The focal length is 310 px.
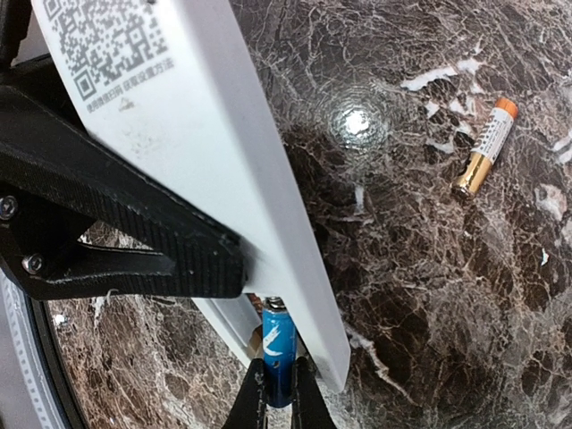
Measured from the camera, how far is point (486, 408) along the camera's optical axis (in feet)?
0.286

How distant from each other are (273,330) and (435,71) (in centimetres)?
12.0

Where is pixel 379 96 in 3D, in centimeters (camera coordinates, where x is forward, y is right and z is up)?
(11.9, 4.3, 5.1)

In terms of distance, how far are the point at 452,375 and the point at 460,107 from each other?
108mm

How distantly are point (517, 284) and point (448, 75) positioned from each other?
9.0cm

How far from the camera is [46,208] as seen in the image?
0.069m

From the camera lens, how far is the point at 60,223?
0.247 ft

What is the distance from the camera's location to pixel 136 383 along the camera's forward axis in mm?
157

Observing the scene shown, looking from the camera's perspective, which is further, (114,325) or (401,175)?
(114,325)

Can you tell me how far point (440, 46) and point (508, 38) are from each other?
0.118ft

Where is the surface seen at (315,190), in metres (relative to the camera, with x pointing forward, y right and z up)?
(0.126, 0.016, 0.010)

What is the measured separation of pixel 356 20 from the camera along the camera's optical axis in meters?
0.126

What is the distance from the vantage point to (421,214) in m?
0.108

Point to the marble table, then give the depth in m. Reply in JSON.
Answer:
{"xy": [429, 295], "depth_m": 0.104}

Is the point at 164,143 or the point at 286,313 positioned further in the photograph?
the point at 286,313

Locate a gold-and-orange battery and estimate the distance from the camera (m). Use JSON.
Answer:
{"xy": [483, 147], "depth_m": 0.092}

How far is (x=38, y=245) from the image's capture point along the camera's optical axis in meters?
0.069

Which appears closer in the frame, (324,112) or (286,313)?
(286,313)

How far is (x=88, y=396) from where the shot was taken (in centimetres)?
17.7

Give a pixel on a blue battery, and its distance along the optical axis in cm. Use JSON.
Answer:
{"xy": [278, 353], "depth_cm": 8.3}
